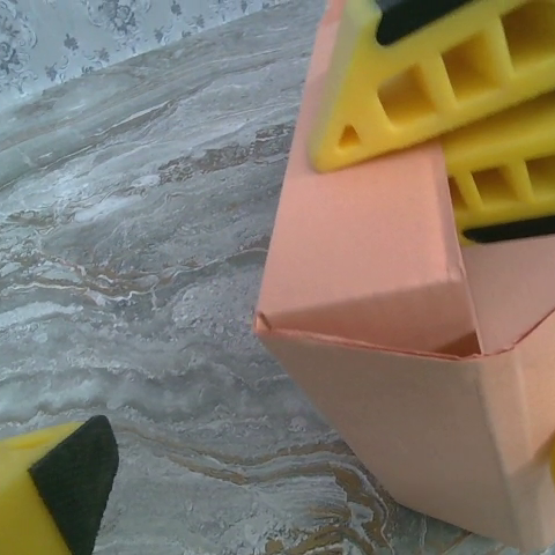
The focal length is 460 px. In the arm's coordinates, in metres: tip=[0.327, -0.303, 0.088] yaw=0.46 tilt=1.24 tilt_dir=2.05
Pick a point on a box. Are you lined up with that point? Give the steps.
Box: at (408, 405)
Where the gripper would land if lowered straight down: (337, 547)
Gap right in the picture ≈ 0.016 m
Gap up in the picture ≈ 0.001 m
Picture right, in the arm's axes = (cos(yaw), sin(yaw)) = (cos(0.46), sin(0.46)) = (0.896, 0.444)
Picture up, in the arm's axes = (-sin(yaw), cos(yaw)) = (-0.444, 0.896)
Move = gap right × picture right + gap up × picture up = 0.016 × (0.896, 0.444) + 0.001 × (-0.444, 0.896) = (0.014, 0.008) m
New position = tip + move = (0.327, -0.303) + (0.014, 0.008) = (0.341, -0.295) m
Length of the move = √(0.014² + 0.008²) = 0.016 m
Lined up (within 0.02 m)? 0.016 < 0.02, so yes
